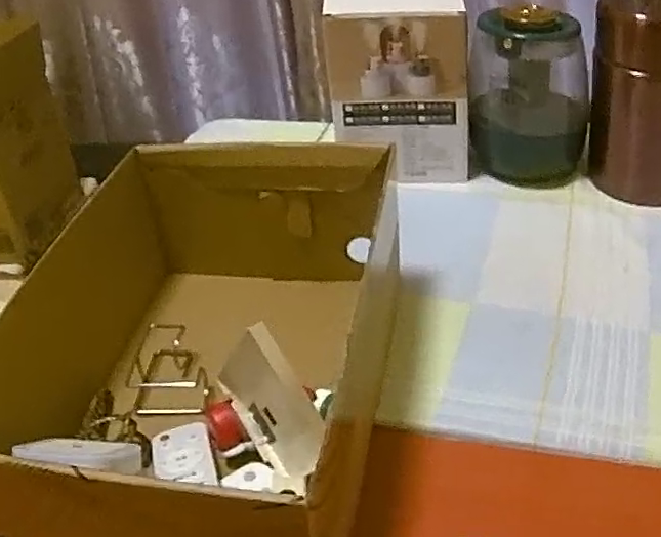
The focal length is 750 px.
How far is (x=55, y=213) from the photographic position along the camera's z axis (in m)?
1.427

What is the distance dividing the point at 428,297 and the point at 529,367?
11.2 centimetres

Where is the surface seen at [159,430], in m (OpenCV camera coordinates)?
(-0.119, 0.113, 0.519)

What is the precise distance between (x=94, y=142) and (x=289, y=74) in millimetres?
589

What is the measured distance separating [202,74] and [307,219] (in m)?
1.337

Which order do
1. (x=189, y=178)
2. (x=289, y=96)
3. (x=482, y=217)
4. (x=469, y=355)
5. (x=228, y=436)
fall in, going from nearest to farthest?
(x=228, y=436), (x=469, y=355), (x=189, y=178), (x=482, y=217), (x=289, y=96)

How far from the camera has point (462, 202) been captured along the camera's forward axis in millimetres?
746

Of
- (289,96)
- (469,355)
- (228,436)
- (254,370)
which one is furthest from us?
(289,96)

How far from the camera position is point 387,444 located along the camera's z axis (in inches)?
19.79

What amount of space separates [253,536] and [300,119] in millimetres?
1538

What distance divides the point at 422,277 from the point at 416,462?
202 mm

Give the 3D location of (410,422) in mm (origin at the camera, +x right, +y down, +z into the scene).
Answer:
(56, 104, 518)

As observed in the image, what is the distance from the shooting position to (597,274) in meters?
0.637

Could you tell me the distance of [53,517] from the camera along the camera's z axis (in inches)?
13.77

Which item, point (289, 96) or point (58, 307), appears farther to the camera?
point (289, 96)

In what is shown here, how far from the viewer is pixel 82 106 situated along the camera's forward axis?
1.964 meters

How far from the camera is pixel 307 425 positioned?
43.5 centimetres

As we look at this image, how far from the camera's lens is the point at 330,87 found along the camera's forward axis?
72.6cm

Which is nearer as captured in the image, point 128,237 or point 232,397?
point 232,397

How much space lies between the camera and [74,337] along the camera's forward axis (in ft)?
1.702

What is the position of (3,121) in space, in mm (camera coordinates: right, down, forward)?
(-557, -268, 1233)

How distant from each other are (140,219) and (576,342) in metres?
0.364

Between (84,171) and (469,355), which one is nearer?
(469,355)
